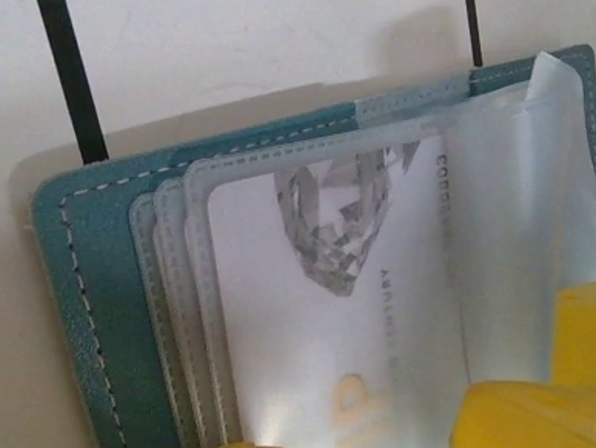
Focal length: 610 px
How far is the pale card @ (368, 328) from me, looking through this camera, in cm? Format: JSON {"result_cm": 10.8}
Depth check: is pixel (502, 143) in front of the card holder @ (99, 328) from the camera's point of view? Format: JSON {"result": false}
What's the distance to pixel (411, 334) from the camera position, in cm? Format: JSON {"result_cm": 11.7}
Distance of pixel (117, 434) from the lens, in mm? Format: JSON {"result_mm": 81}
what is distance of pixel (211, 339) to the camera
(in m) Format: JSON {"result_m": 0.087}
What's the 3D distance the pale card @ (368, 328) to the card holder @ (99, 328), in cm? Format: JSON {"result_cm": 4.9}
